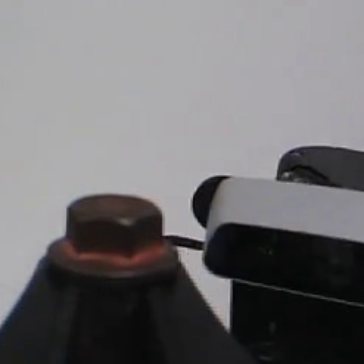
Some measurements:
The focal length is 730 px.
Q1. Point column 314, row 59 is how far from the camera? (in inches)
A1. 25.5

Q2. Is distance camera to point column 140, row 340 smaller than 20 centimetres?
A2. yep

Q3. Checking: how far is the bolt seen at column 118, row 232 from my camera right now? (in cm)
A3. 10.5

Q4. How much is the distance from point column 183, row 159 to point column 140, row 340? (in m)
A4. 0.620

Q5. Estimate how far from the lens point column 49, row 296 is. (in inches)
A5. 4.0

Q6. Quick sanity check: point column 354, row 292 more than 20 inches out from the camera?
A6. nope

